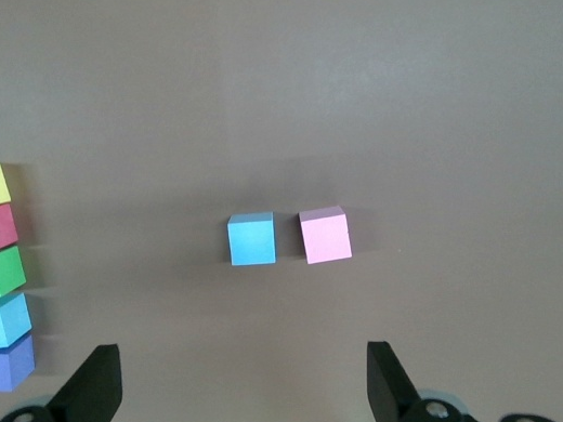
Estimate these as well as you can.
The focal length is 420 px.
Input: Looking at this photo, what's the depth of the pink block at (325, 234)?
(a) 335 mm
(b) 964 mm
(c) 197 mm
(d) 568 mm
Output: (d) 568 mm
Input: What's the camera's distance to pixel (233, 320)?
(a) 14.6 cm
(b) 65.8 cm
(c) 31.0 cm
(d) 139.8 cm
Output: (b) 65.8 cm
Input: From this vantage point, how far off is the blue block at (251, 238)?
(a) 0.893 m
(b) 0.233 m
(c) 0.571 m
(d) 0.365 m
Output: (c) 0.571 m
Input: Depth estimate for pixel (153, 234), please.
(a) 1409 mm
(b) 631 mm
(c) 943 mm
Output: (b) 631 mm
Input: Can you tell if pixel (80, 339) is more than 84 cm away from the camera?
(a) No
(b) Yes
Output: (a) No
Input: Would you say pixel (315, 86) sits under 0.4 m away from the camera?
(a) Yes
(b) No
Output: (b) No
